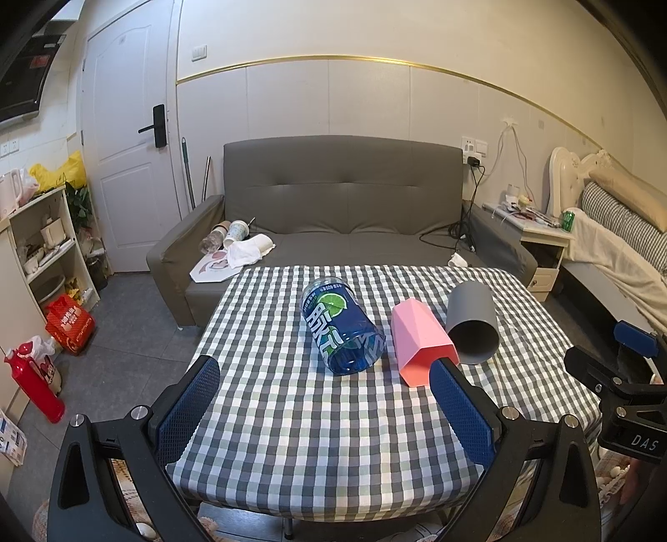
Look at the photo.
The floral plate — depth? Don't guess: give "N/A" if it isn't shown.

N/A

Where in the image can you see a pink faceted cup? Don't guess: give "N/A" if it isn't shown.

(421, 342)

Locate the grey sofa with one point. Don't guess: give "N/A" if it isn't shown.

(342, 221)

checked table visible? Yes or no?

yes

